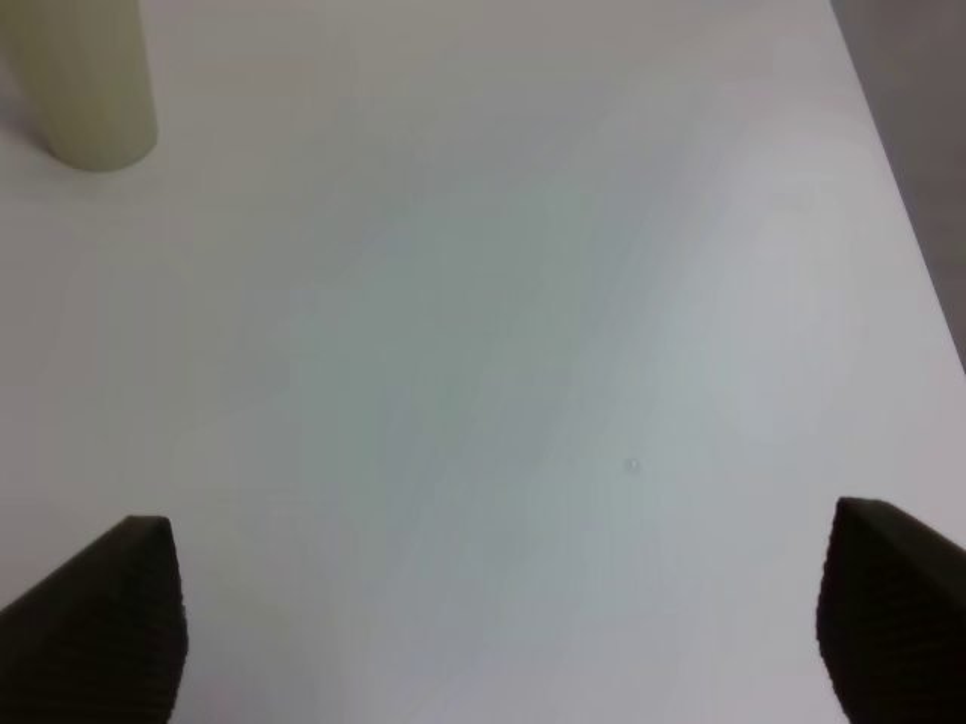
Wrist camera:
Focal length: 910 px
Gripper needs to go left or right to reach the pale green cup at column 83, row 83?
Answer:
Confirmed: left.
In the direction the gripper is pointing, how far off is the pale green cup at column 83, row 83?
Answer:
The pale green cup at column 83, row 83: 13.2 in.
